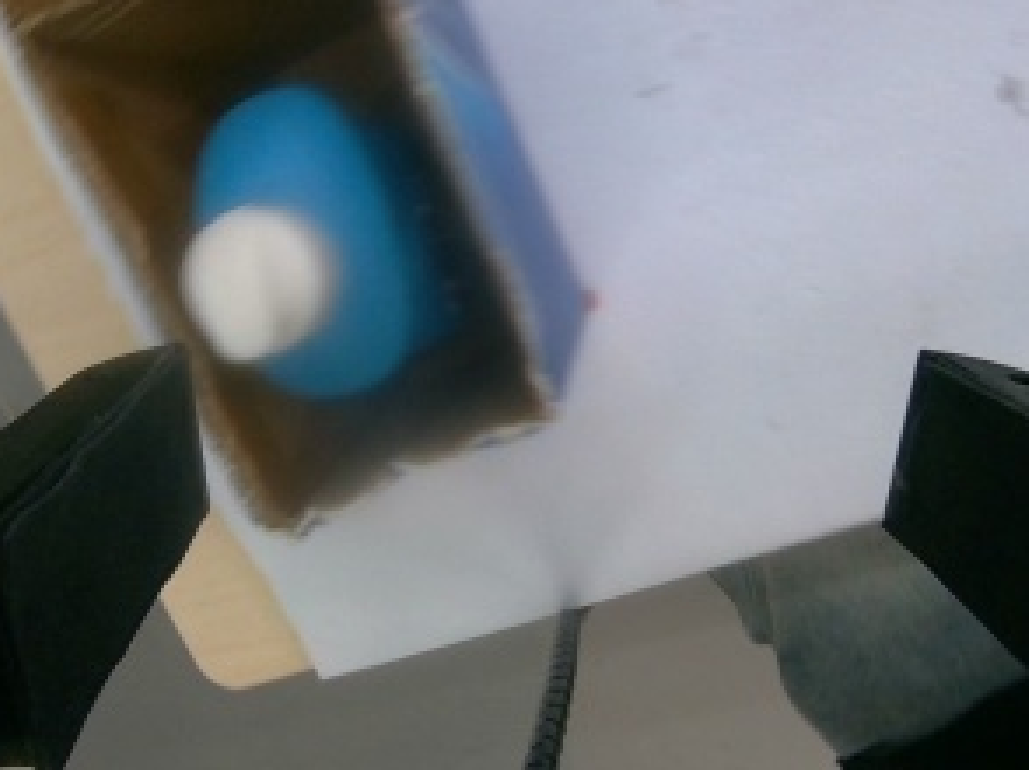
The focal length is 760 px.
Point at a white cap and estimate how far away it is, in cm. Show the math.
Location: (260, 260)
Edge pixels: (196, 321), (321, 238)
Size in pixels = sqrt((321 - 196)**2 + (321 - 238)**2) = 150 px
Real size ~ 3.3 cm
Depth = focal length * real size / size in pixels = 760 * 3.3 / 150 = 16.7 cm
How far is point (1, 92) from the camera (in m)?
0.40
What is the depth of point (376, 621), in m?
0.41
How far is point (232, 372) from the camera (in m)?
0.23
